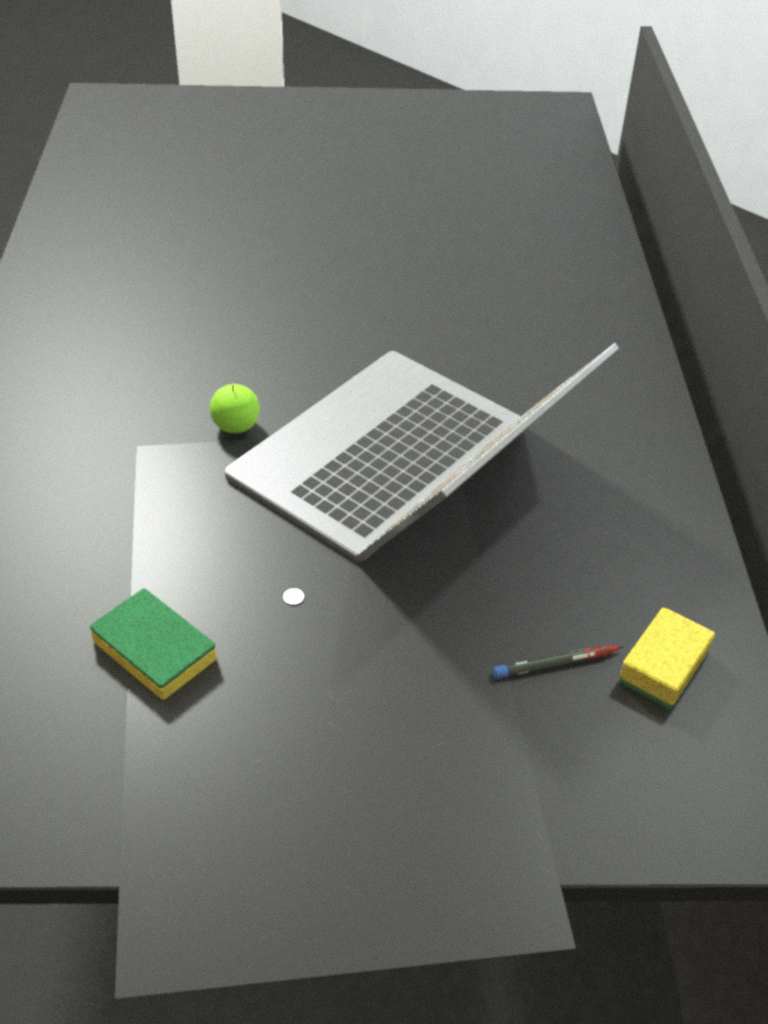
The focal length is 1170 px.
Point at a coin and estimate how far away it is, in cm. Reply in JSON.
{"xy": [293, 596], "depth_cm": 123.8}
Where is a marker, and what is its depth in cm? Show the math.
Location: (553, 661)
Edge pixels: (493, 673), (622, 647)
Size in pixels = sqrt((622 - 493)^2 + (673 - 647)^2) = 132 px
Physical size: about 14.0 cm
Depth = focal length * physical size / size in pixels = 1170 * 14.0 / 132 = 124.1 cm
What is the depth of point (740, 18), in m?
3.18
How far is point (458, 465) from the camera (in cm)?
137.7
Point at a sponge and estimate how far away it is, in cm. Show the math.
Location: (666, 658)
Edge pixels: (640, 640), (693, 674)
Size in pixels = sqrt((693 - 640)^2 + (674 - 640)^2) = 63 px
Physical size: about 6.1 cm
Depth = focal length * physical size / size in pixels = 1170 * 6.1 / 63 = 113.3 cm
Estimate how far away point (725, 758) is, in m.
1.11
